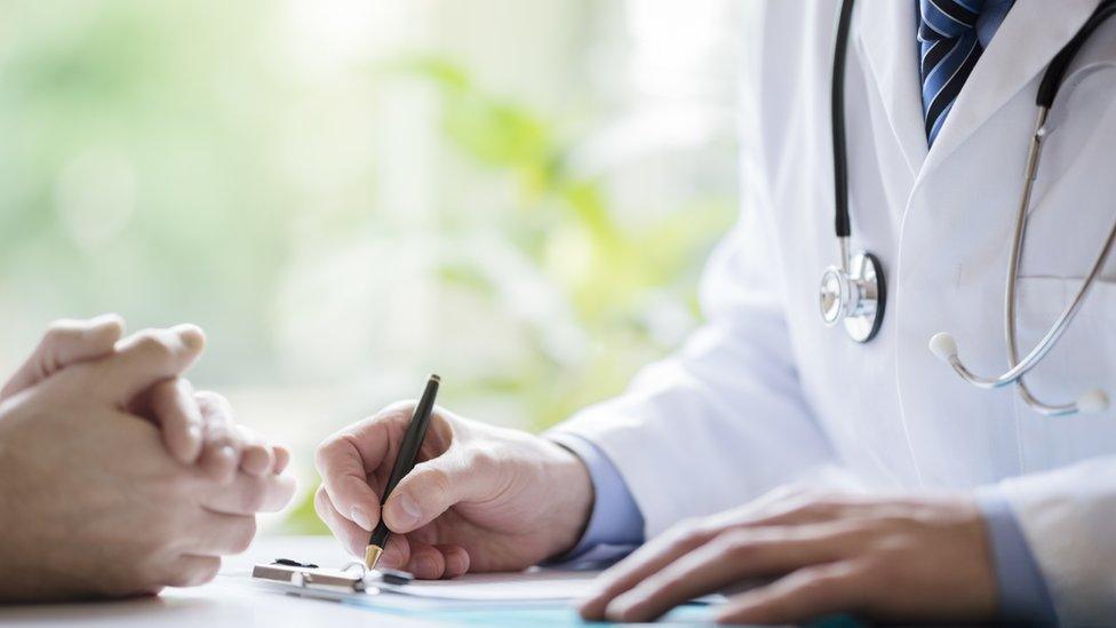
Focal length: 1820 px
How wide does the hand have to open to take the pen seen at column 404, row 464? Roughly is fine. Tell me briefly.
That'd be about 12 millimeters.
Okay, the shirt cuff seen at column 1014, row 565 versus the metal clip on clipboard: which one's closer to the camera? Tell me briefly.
the shirt cuff
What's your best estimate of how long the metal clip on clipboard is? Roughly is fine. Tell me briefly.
102 millimeters or so.
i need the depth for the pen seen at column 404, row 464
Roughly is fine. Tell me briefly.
It's about 1288 millimeters away.
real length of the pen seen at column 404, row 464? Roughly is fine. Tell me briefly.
I'd say 144 millimeters.
